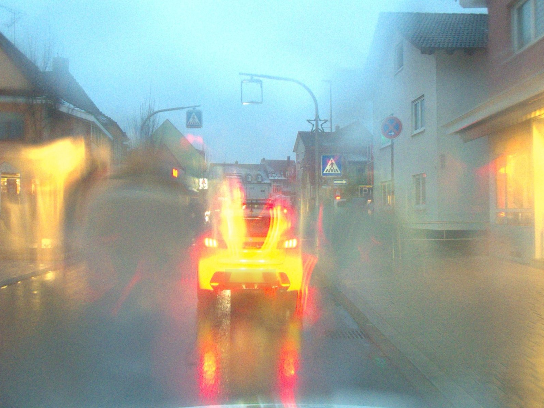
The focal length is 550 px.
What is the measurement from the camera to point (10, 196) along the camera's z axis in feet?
101

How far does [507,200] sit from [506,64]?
3258mm

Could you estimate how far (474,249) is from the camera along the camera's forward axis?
1764cm

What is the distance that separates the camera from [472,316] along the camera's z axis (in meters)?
7.28

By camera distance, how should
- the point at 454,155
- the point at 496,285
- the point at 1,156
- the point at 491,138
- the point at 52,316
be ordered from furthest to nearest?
the point at 1,156
the point at 454,155
the point at 491,138
the point at 496,285
the point at 52,316

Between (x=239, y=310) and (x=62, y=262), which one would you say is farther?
(x=62, y=262)

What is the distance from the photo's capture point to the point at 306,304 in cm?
836

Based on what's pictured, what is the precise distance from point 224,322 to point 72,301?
2774 mm

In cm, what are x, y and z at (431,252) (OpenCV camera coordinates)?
(487, 141, 1686)

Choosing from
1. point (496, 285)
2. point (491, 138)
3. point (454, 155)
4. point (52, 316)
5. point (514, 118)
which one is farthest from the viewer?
point (454, 155)

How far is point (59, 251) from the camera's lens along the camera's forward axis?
16.8 m

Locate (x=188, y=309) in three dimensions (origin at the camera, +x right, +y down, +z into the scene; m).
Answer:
(-1.21, 1.46, 8.00)

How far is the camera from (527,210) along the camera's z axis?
502 inches

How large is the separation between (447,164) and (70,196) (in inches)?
926

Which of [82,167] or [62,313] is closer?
[62,313]

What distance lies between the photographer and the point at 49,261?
49.4 feet

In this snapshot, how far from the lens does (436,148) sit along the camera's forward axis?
19208 millimetres

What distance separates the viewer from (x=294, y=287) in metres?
8.19

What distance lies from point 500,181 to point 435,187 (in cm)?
493

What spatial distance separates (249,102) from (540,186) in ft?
35.7

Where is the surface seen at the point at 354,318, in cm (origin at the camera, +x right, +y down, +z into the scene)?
(113, 149, 757)

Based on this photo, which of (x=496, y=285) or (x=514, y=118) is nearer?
(x=496, y=285)

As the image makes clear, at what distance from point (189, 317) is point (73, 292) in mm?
3154
